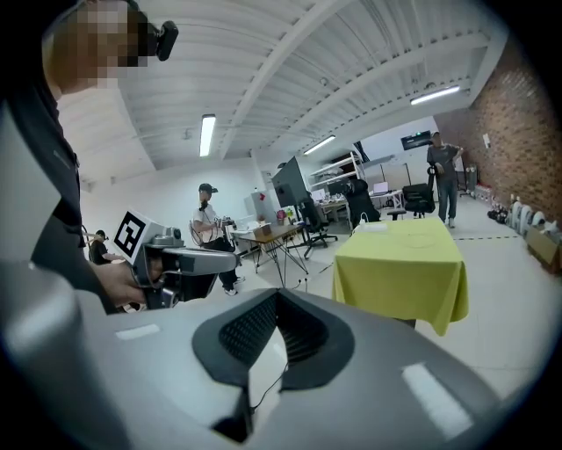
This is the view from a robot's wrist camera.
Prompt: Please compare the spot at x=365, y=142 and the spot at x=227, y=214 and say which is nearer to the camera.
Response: The spot at x=227, y=214.

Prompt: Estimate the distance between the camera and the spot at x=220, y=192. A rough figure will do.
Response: About 3.2m.

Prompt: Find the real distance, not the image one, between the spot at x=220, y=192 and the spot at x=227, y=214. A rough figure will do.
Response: About 0.6m.

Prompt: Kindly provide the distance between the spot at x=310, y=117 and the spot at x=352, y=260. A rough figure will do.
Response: About 3.1m.

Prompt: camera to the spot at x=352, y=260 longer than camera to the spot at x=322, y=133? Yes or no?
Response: No.

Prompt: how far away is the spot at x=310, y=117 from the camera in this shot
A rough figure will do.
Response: About 2.5m.

